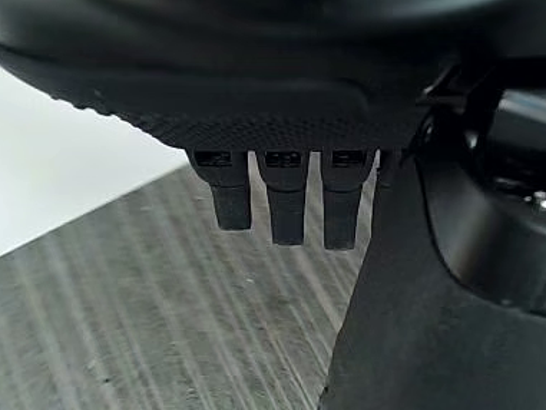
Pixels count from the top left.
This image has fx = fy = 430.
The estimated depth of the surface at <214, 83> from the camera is 0.065 metres.
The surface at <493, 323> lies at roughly 0.059 metres from the camera.
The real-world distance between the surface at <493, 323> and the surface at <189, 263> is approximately 0.615 metres.
